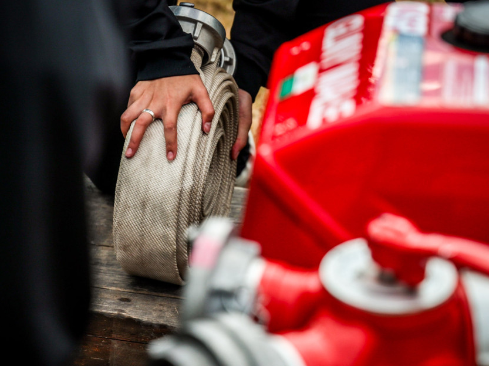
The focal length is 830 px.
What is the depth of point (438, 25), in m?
0.807
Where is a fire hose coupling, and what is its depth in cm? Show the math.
Pixel: (221, 271)
Endpoints: (218, 311), (224, 218)
Apparent size = sqrt((224 - 218)**2 + (311 - 218)**2) = 93 px
Real size ~ 8.0 cm
Depth = focal length * real size / apparent size = 830 * 8.0 / 93 = 71.4 cm
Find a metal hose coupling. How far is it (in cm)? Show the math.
Pixel: (206, 35)
Endpoints: (180, 2), (236, 68)
Apparent size = sqrt((236 - 180)**2 + (68 - 2)**2) = 87 px
Real size ~ 12.7 cm
Depth = focal length * real size / apparent size = 830 * 12.7 / 87 = 121.2 cm
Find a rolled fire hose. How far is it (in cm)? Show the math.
Pixel: (178, 179)
Endpoints: (140, 275), (223, 33)
Apparent size = sqrt((223 - 140)**2 + (275 - 33)**2) = 256 px
Real size ~ 32.7 cm
Depth = focal length * real size / apparent size = 830 * 32.7 / 256 = 106.0 cm
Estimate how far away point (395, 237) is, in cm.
69.2
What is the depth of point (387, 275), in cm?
70.5
